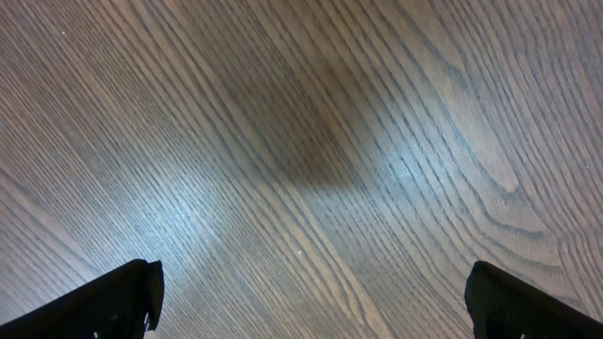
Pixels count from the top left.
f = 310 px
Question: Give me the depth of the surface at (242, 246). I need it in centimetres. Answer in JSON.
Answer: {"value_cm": 21.8}

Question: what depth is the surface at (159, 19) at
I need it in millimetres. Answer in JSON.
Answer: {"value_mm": 182}

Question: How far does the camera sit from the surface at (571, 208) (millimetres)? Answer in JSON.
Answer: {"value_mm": 199}

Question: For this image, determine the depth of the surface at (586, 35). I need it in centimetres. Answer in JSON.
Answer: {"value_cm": 17.3}

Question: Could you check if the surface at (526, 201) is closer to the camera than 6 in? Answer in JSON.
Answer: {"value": false}

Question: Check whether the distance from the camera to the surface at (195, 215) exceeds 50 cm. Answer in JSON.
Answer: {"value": false}

